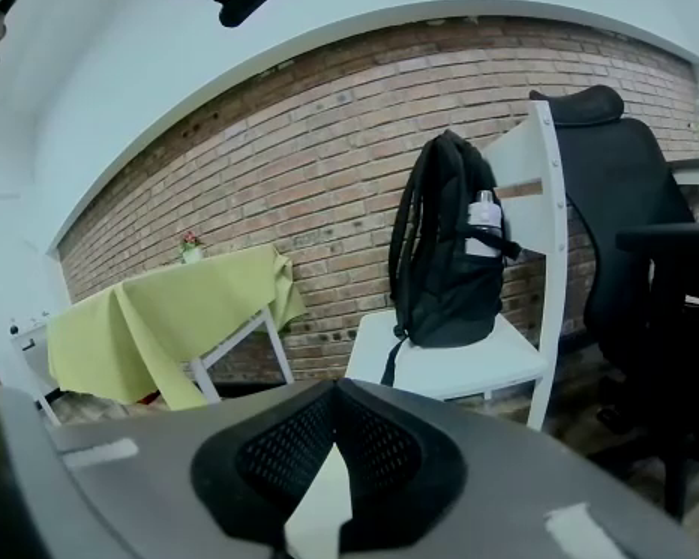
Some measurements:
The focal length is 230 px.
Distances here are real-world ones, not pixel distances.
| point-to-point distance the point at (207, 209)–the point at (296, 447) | 106.3 centimetres |
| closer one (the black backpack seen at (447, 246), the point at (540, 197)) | The point at (540, 197) |
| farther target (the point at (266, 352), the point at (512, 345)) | The point at (266, 352) |
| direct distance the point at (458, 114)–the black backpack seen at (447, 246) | 54.8 centimetres |
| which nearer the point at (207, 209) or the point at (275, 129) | The point at (275, 129) |
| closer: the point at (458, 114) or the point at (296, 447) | The point at (296, 447) |
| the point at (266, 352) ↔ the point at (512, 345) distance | 96.2 centimetres |
